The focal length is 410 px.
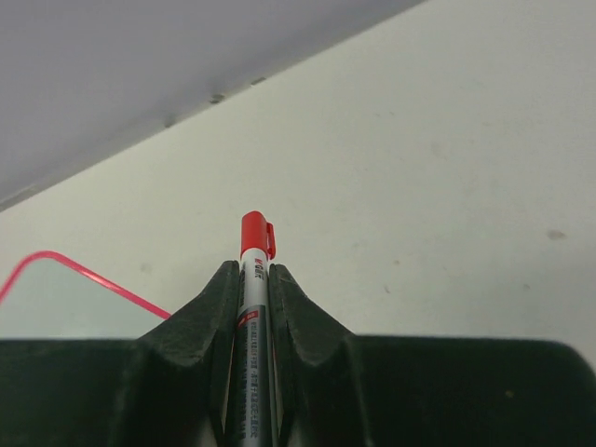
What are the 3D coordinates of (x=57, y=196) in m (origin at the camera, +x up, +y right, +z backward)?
(0.049, -0.440, -0.700)

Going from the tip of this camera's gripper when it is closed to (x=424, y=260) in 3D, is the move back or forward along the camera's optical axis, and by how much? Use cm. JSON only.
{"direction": "forward", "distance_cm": 23.9}

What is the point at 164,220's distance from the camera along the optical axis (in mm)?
553

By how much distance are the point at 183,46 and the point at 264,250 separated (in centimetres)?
54.8

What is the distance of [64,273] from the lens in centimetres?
30.6

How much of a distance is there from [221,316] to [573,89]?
0.46 m

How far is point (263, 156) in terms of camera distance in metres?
0.54

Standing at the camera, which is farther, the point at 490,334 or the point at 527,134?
the point at 527,134

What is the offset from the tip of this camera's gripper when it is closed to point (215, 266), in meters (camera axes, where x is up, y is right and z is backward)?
(-0.034, -0.082, -0.328)

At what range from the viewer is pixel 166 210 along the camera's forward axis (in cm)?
56.3

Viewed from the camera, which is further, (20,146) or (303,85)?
(20,146)

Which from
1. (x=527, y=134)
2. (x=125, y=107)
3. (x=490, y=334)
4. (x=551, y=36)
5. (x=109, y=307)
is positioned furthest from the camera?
(x=125, y=107)

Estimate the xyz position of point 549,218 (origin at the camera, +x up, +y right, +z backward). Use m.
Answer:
(0.004, 0.216, -0.366)

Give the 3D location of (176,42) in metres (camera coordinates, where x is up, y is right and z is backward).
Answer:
(0.271, -0.182, -0.588)

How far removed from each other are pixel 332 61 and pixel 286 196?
232 mm

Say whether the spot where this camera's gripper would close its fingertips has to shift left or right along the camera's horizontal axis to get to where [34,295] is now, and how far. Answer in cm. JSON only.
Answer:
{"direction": "left", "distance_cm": 19.0}

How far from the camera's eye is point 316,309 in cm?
9.8

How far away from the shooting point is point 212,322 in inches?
3.40

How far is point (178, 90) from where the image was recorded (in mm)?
658

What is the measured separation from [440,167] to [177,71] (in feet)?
1.43

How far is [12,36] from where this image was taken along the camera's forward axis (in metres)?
0.53

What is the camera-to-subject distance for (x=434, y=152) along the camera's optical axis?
0.44 m

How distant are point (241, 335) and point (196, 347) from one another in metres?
0.03

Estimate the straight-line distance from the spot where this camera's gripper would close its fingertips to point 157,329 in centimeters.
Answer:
6.8

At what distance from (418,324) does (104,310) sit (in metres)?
0.26

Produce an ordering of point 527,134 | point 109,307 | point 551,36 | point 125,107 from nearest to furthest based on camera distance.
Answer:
point 109,307, point 527,134, point 551,36, point 125,107

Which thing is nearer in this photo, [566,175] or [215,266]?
[566,175]
